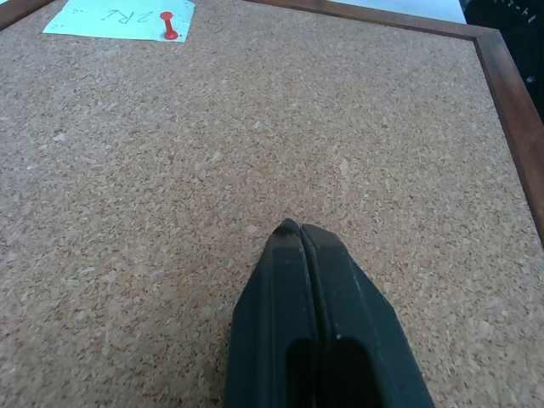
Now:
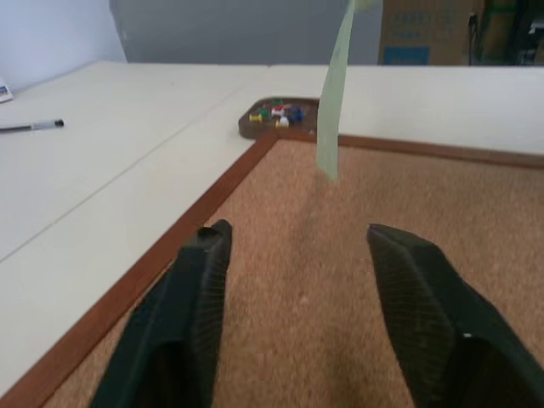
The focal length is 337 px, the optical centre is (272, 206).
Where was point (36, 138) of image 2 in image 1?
out of view
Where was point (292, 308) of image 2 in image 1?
[41, 146]
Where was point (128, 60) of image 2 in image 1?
out of view
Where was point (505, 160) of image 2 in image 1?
[346, 13]
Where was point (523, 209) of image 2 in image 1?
[344, 57]
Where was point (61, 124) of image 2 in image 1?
out of view
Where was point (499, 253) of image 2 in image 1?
[302, 94]
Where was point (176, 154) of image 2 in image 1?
out of view
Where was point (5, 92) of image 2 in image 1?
out of view
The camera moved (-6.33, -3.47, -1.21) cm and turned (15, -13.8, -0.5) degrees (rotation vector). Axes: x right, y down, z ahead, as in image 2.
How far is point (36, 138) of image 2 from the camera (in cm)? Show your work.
Match in image 1: out of view, so can't triangulate
Estimated depth ≈ 39.4 cm
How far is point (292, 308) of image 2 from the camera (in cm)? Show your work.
Match in image 1: (41, 146)
Lens distortion: small
Corrected for the turn = (41, 146) rotated by (-15, 13.8, 0.5) degrees = (147, 236)
Parallax in x = 147 - 292 = -145 px
Pixels from centre = 147 - 272 = -125 px
Depth = (focal length × move right - pixels from centre × move ahead) / parallax = (337 × (-6.33) - (-125) × (-1.21)) / (-145) = (-2133.21 - 151.25) / (-145) = -2284.46 / (-145) = 15.8 cm
